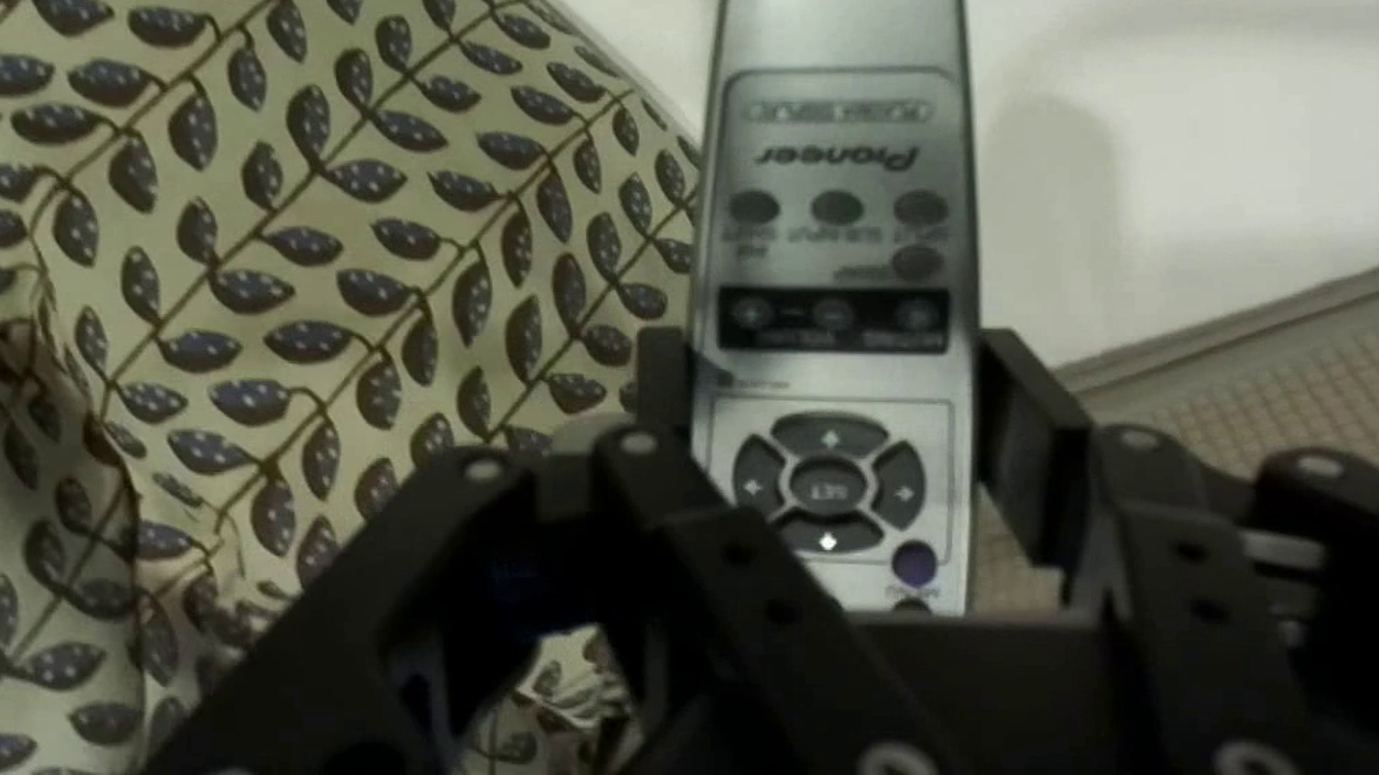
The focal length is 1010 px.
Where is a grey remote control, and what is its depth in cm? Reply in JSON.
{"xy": [834, 364], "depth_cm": 15.5}
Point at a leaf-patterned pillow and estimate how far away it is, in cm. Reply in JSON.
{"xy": [232, 132], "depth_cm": 27.1}
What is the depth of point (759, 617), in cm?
8.7
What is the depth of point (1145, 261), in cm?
34.6
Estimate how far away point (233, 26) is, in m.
0.277
